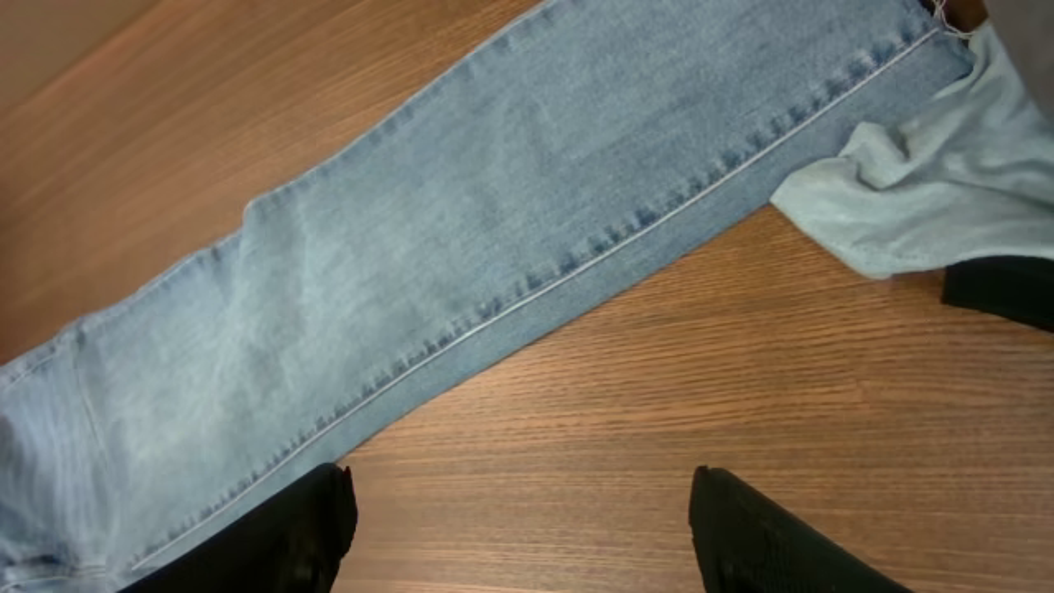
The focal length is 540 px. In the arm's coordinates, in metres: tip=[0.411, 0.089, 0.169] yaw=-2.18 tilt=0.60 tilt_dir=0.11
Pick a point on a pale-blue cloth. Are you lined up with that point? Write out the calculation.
Pale-blue cloth: at (931, 182)
Going straight down, the gripper lands at: (675, 372)
Gap right in the image ~ 0.100 m
Gap up in the image ~ 0.082 m
Image right, in the arm's axes = (cos(yaw), sin(yaw)) = (cos(-2.18), sin(-2.18)) = (-0.572, -0.820)
Image up, in the arm's axes = (-sin(yaw), cos(yaw)) = (0.820, -0.572)
Move = gap right * image right + gap up * image up = 0.100 * (-0.572, -0.820) + 0.082 * (0.820, -0.572) = (0.010, -0.129) m
New position = tip + move = (0.411, 0.089) + (0.010, -0.129) = (0.421, -0.040) m
Length of the move = sqrt(0.010**2 + (-0.129)**2) = 0.129 m
Lined up (within 0.02 m)? 0.129 >= 0.02, so no
